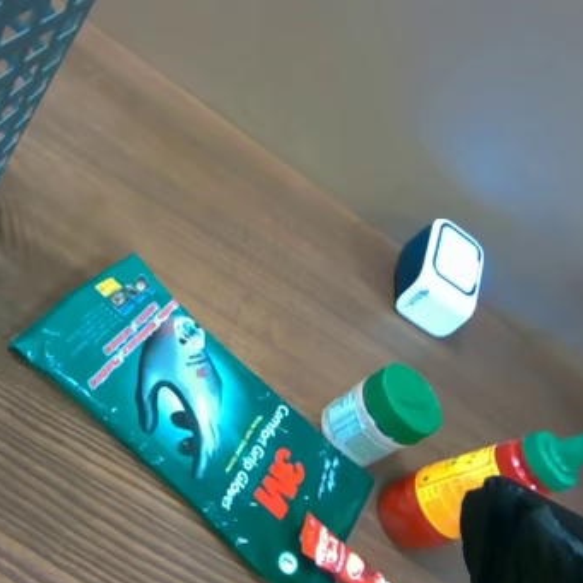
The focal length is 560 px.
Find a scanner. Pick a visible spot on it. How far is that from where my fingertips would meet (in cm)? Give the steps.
Where the fingertips would meet: at (207, 505), depth ≈ 9.5 cm
Scanner: at (441, 279), depth ≈ 66.7 cm
Ahead = object depth - fingertip depth = 66.7 - 9.5 = 57.2 cm
Right of the fingertips ≈ 27.6 cm
Down from the fingertips ≈ -6.9 cm
Distance = √(ahead² + right² + down²) = √(57.2² + 27.6² + (-6.9)²) = 63.9 cm
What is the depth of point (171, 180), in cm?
59.8
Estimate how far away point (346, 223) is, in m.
0.751
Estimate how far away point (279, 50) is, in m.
0.669
